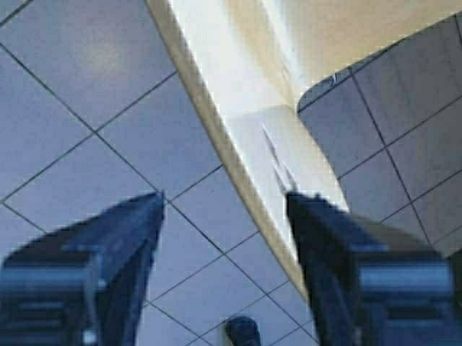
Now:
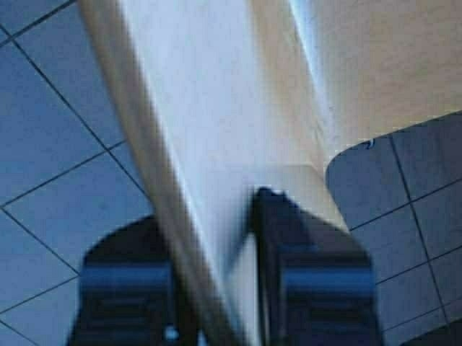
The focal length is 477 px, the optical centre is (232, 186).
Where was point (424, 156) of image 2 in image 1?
[392, 100]
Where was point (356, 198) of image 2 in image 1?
[336, 150]
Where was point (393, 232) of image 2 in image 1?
[374, 178]
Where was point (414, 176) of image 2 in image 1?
[386, 122]
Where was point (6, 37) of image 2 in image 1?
out of view
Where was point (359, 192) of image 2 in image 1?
[337, 144]
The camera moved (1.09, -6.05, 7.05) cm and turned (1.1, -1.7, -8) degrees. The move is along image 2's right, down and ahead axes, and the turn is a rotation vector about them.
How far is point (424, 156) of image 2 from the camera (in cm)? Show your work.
Same point in image 1: (392, 100)
Lens distortion: small
Corrected for the turn = (392, 100) rotated by (-1.1, 1.7, 8) degrees = (417, 133)
Shift in y = 133 − 156 = -23 px
Pixels from centre = 133 − 186 = -53 px
Depth = (focal length × move down − pixels from centre × move ahead) ÷ shift = (477 × (-6.05) − (-53) × 7.05) ÷ (-23) = (-2885.85 − (-373.65)) ÷ (-23) = -2512.2 ÷ (-23) = 109.2 cm
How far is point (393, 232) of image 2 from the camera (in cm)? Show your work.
Same point in image 1: (374, 178)
Lens distortion: small
Corrected for the turn = (374, 178) rotated by (-1.1, 1.7, 8) degrees = (389, 208)
Shift in y = 208 − 232 = -24 px
Pixels from centre = 208 − 186 = 22 px
Depth = (focal length × move down − pixels from centre × move ahead) ÷ shift = (477 × (-6.05) − 22 × 7.05) ÷ (-24) = (-2885.85 − 155.1) ÷ (-24) = -3040.95 ÷ (-24) = 126.7 cm
